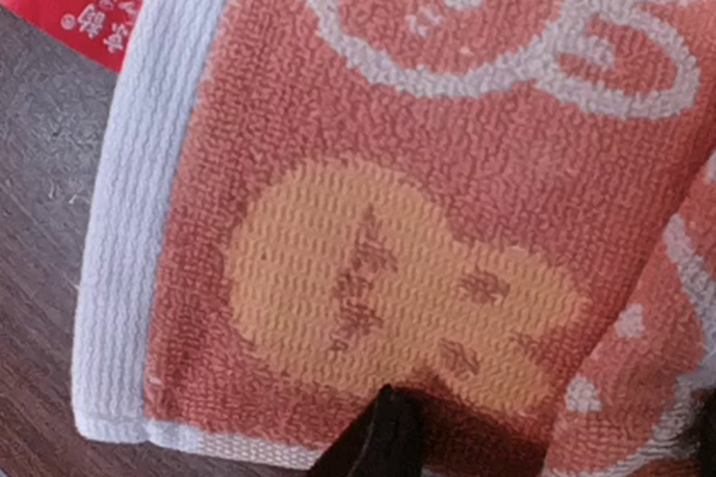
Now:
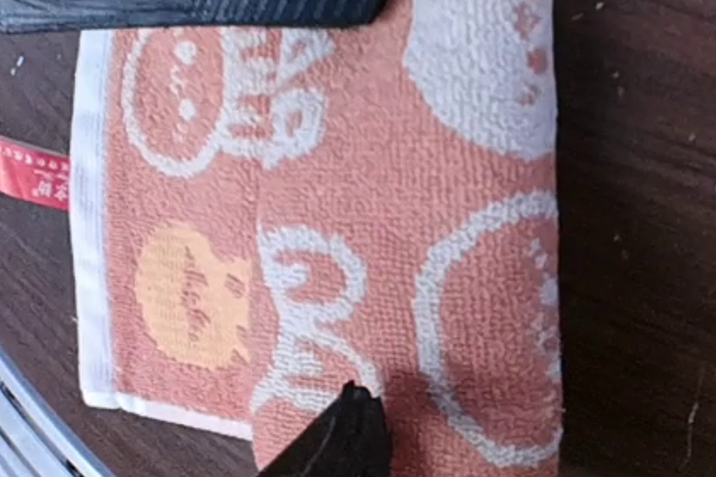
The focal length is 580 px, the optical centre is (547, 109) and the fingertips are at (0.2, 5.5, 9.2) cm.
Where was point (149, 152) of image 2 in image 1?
[338, 29]
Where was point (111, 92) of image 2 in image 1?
out of view
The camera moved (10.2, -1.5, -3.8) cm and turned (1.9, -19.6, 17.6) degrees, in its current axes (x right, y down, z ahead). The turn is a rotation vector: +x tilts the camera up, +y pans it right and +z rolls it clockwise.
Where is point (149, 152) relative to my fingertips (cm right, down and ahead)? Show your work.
Match in image 1: (338, 29)
Lens distortion: too large to triangulate
Depth: about 12.8 cm
Right of the camera: about -10.5 cm
Down from the camera: about 1.2 cm
From the fingertips = (right, down, depth) - fingertips = (-10.5, 1.2, 12.8) - (0.2, 5.5, 9.2) = (-10.7, -4.3, 3.6) cm
Between the fingers? no
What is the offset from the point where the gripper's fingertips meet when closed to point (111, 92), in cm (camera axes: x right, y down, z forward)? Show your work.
Match in image 1: out of view, so can't triangulate
Depth: about 13.1 cm
Right of the camera: about -12.3 cm
Down from the camera: about -0.5 cm
From the fingertips = (right, down, depth) - fingertips = (-12.3, -0.5, 13.1) - (0.2, 5.5, 9.2) = (-12.5, -6.0, 3.9) cm
Between the fingers? no
